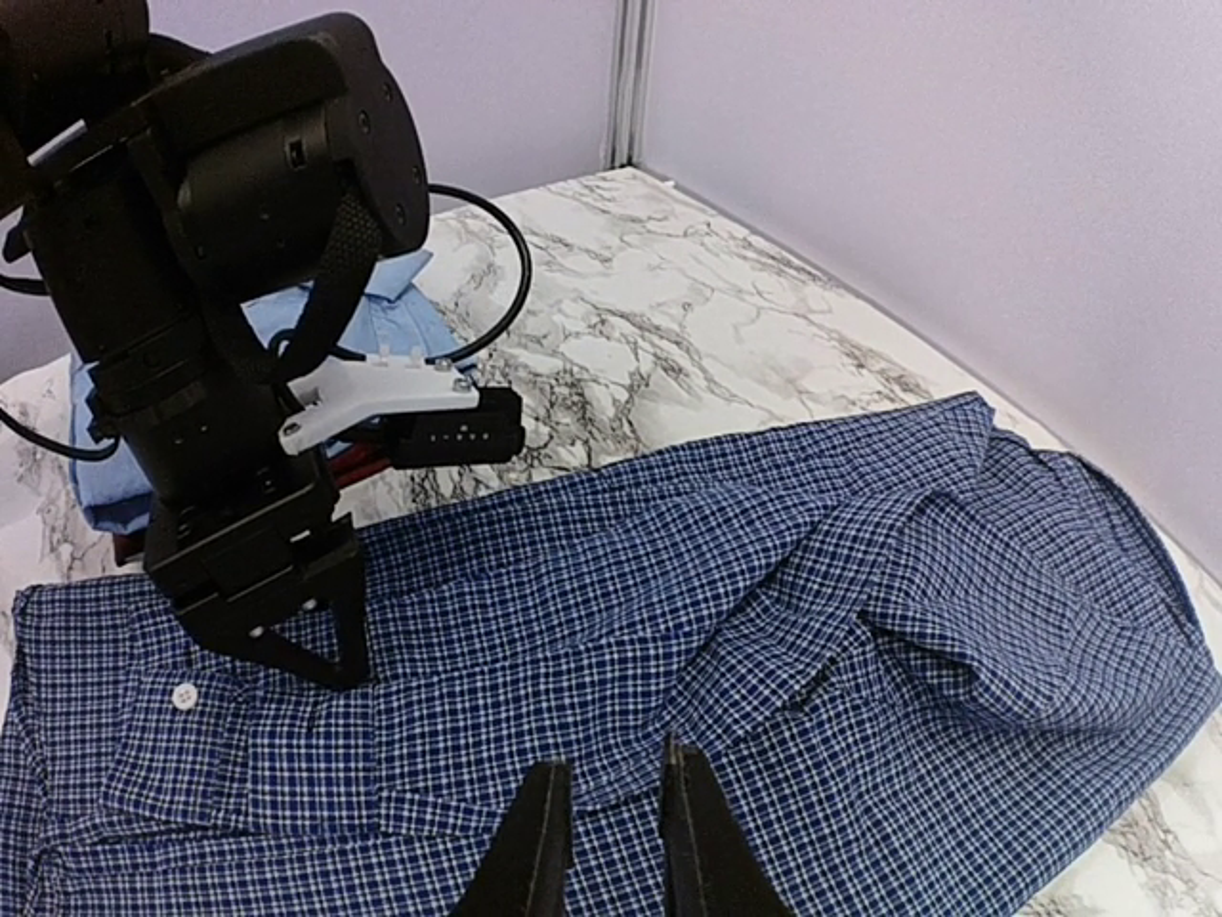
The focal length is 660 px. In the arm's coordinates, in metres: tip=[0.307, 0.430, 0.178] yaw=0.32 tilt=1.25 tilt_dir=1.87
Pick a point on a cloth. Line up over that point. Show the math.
Cloth: at (919, 631)
Spot straight below the gripper: (576, 899)
Gap right in the picture ≈ 0.139 m
Gap up in the picture ≈ 0.091 m
Picture right, in the arm's axes = (cos(yaw), sin(yaw)) = (cos(0.32), sin(0.32)) = (0.949, 0.315)
Picture up, in the arm's axes = (-sin(yaw), cos(yaw)) = (-0.315, 0.949)
Move = gap right · picture right + gap up · picture up = 0.139 · (0.949, 0.315) + 0.091 · (-0.315, 0.949) = (0.103, 0.130) m
Goal = tip + move = (0.307, 0.430) + (0.103, 0.130) = (0.410, 0.560) m
Length of the move = √(0.103² + 0.130²) = 0.166 m
Lined up before moving (within 0.02 m)? 0.166 ≥ 0.02, so no
